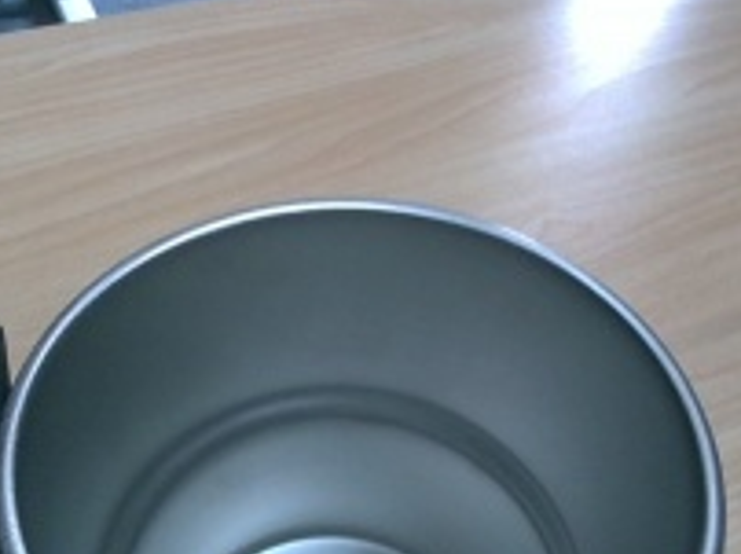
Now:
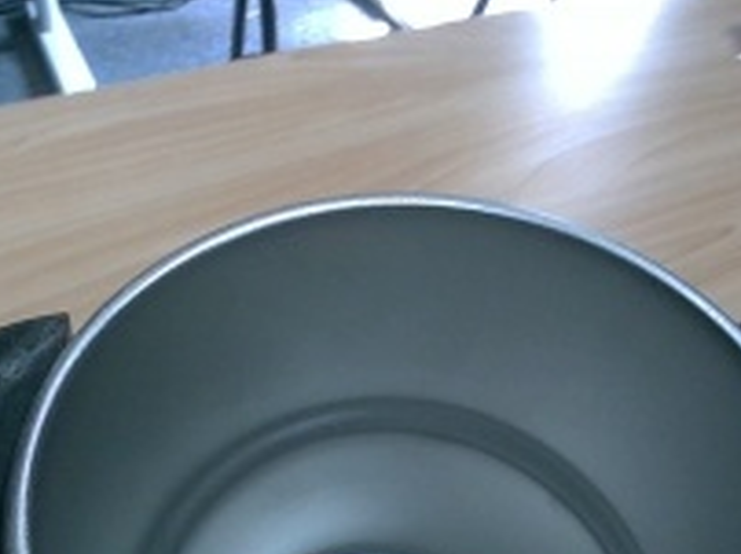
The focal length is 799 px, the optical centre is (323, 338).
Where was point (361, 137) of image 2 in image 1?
[400, 63]
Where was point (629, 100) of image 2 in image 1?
[681, 30]
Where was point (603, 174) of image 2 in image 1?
[657, 101]
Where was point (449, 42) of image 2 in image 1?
out of view
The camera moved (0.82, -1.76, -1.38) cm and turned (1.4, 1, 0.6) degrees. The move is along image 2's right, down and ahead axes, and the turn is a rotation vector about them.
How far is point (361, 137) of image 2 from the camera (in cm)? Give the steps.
Match in image 1: (400, 63)
Lens distortion: small
Without the rotation = (400, 63) rotated by (-1.4, -1, -0.6) degrees = (383, 84)
Parallax in y = 84 - 137 = -53 px
Pixels from centre = 84 - 338 = -254 px
Depth = (focal length × move down - pixels from centre × move ahead) / parallax = (799 × (-1.76) - (-254) × (-1.38)) / (-53) = (-1406.24 - 350.52) / (-53) = -1756.76 / (-53) = 33.1 cm
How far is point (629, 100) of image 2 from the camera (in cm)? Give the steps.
Match in image 1: (681, 30)
Lens distortion: small
Without the rotation = (681, 30) rotated by (-1.4, -1, -0.6) degrees = (658, 51)
Parallax in y = 51 - 100 = -49 px
Pixels from centre = 51 - 338 = -287 px
Depth = (focal length × move down - pixels from centre × move ahead) / parallax = (799 × (-1.76) - (-287) × (-1.38)) / (-49) = (-1406.24 - 396.06) / (-49) = -1802.3 / (-49) = 36.8 cm
